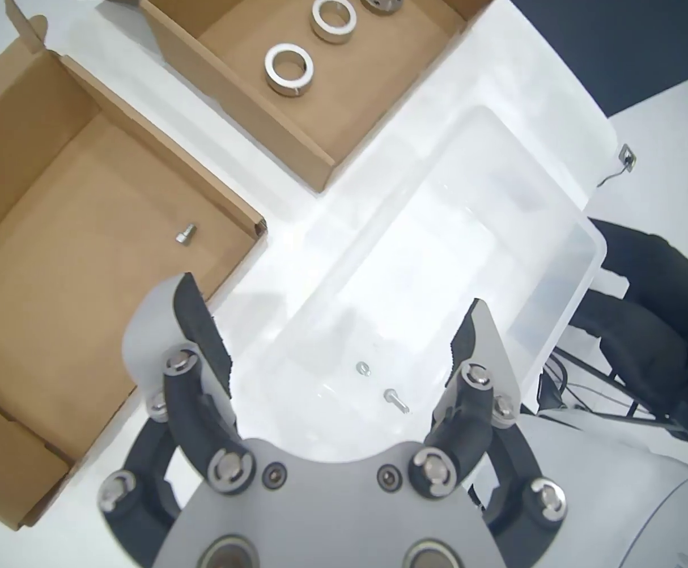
**camera to the surface at [94, 377] distance pls
(in cm) Roughly is fine.**
23 cm

**Does the surface at [454, 271] or the surface at [454, 402] sit farther from the camera?**
The surface at [454, 271]

**Could you figure out which of the surface at [353, 364] and the surface at [467, 111] is farther away?**
The surface at [353, 364]

**How far away does the surface at [281, 268] sit from the point where this was shot? (in cm) Roughly is fine.**
28 cm

**camera to the surface at [35, 362] distance pls
(in cm) Roughly is fine.**
22 cm

**How far off is the surface at [353, 364] from the surface at [454, 271]? (in cm) Roughly is fine.**
16 cm

**Using depth, how far is the surface at [35, 362] from the surface at [94, 377]? (in cm) Roughly is fine.**
6 cm

